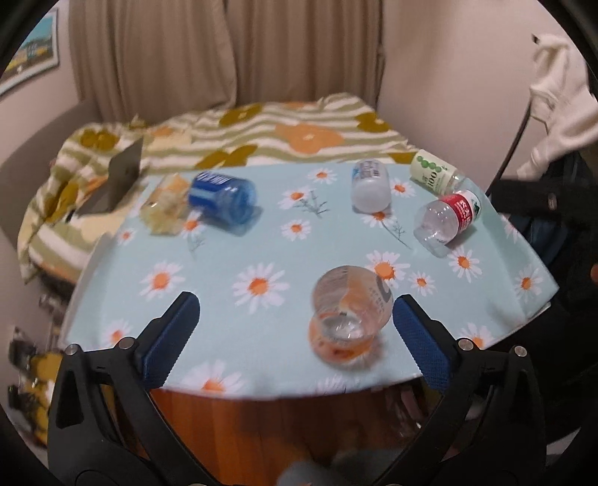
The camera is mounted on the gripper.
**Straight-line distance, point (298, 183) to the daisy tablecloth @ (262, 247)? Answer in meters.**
0.15 meters or so.

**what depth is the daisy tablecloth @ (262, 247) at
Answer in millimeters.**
Around 299 millimeters.

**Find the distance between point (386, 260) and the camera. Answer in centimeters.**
Depth: 28 centimeters.

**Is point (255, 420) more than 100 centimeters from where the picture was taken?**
no

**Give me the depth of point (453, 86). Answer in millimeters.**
Maybe 677 millimeters.

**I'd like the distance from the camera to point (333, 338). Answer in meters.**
Point (333, 338) sits about 0.15 meters away.

